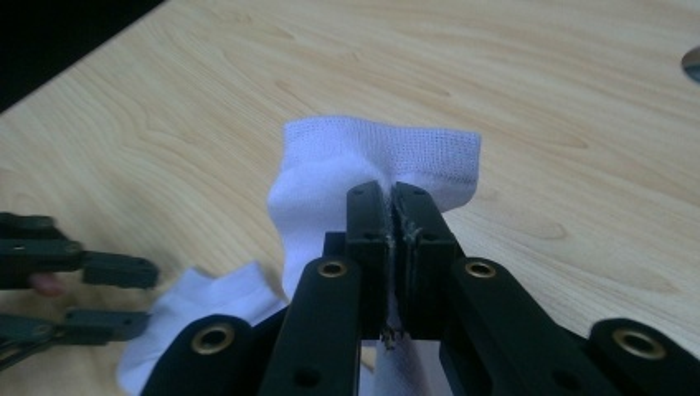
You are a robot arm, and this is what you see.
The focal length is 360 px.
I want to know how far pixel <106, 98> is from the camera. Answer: approx. 37.0 cm
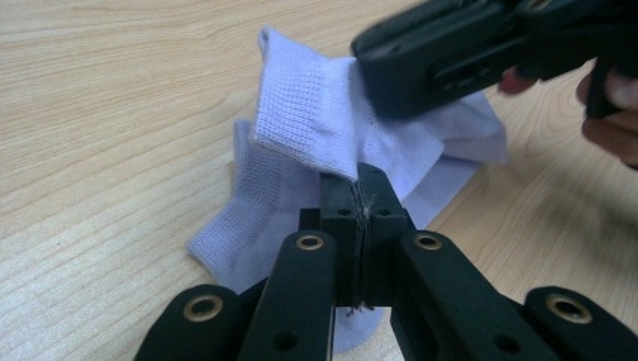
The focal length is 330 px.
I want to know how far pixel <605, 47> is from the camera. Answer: approx. 8.8 cm
